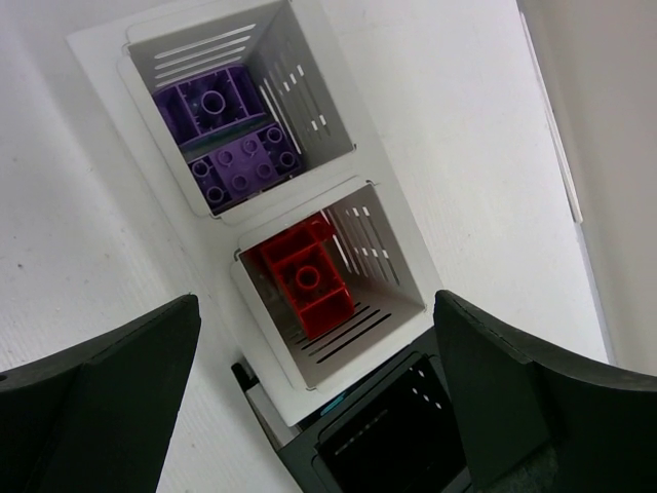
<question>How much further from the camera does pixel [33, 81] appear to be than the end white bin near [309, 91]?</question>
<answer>4.7 centimetres</answer>
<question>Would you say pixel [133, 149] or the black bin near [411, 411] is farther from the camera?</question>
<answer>the black bin near [411, 411]</answer>
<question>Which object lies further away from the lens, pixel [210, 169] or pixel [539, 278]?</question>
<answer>pixel [539, 278]</answer>
